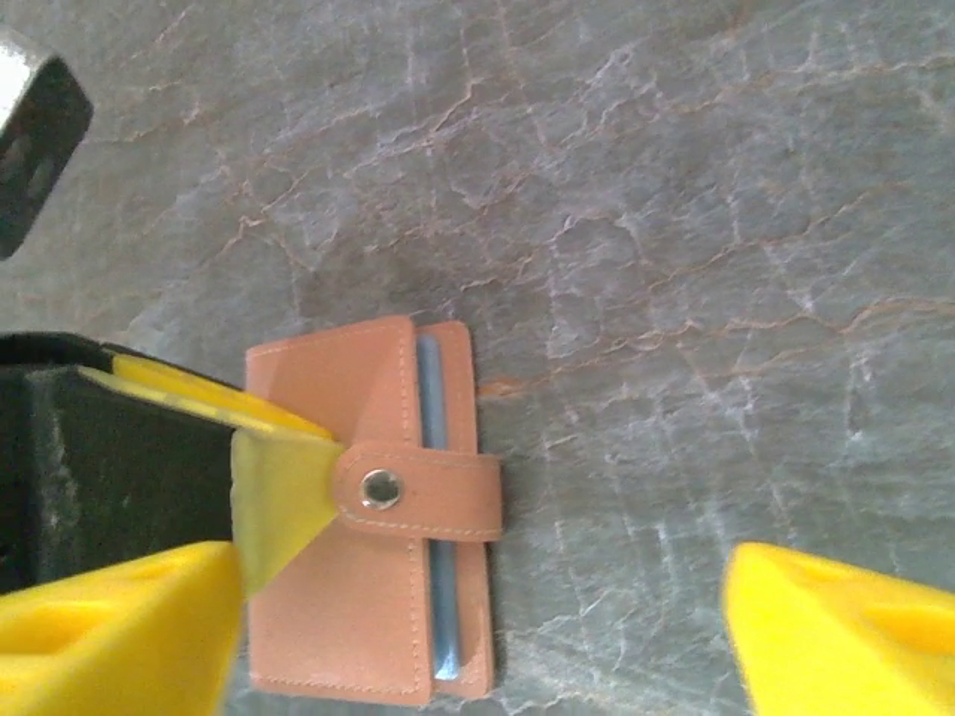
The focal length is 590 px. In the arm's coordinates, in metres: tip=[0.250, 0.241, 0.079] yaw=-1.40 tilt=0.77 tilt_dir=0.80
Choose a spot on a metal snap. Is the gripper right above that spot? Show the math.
Metal snap: at (379, 485)
Going straight down, the gripper lands at: (611, 522)
Gap right in the image ~ -0.047 m
Gap up in the image ~ 0.010 m
Image right, in the arm's axes = (cos(yaw), sin(yaw)) = (cos(-1.40), sin(-1.40)) = (0.170, -0.985)
Image up, in the arm's axes = (-sin(yaw), cos(yaw)) = (0.985, 0.170)
Move = gap right * image right + gap up * image up = -0.047 * (0.170, -0.985) + 0.010 * (0.985, 0.170) = (0.002, 0.048) m
Target = tip + move = (0.250, 0.241) + (0.002, 0.048) = (0.252, 0.289) m
Length of the move = sqrt(0.002**2 + 0.048**2) = 0.048 m
Lined up (within 0.02 m)? 0.048 >= 0.02, so no
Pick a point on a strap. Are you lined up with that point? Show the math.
Strap: at (449, 491)
Going straight down, the gripper lands at: (611, 522)
Gap right in the image ~ -0.035 m
Gap up in the image ~ 0.008 m
Image right, in the arm's axes = (cos(yaw), sin(yaw)) = (cos(-1.40), sin(-1.40)) = (0.170, -0.985)
Image up, in the arm's axes = (-sin(yaw), cos(yaw)) = (0.985, 0.170)
Move = gap right * image right + gap up * image up = -0.035 * (0.170, -0.985) + 0.008 * (0.985, 0.170) = (0.002, 0.036) m
Target = tip + move = (0.250, 0.241) + (0.002, 0.036) = (0.252, 0.277) m
Length of the move = sqrt(0.002**2 + 0.036**2) = 0.036 m
Lined up (within 0.02 m)? 0.036 >= 0.02, so no
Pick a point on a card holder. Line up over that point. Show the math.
Card holder: at (339, 625)
Going straight down, the gripper lands at: (611, 522)
Gap right in the image ~ -0.075 m
Gap up in the image ~ -0.032 m
Image right, in the arm's axes = (cos(yaw), sin(yaw)) = (cos(-1.40), sin(-1.40)) = (0.170, -0.985)
Image up, in the arm's axes = (-sin(yaw), cos(yaw)) = (0.985, 0.170)
Move = gap right * image right + gap up * image up = -0.075 * (0.170, -0.985) + (-0.032) * (0.985, 0.170) = (-0.044, 0.068) m
Target = tip + move = (0.250, 0.241) + (-0.044, 0.068) = (0.206, 0.309) m
Length of the move = sqrt((-0.044)**2 + 0.068**2) = 0.081 m
Lined up before the move (within 0.02 m)? 0.081 >= 0.02, so no
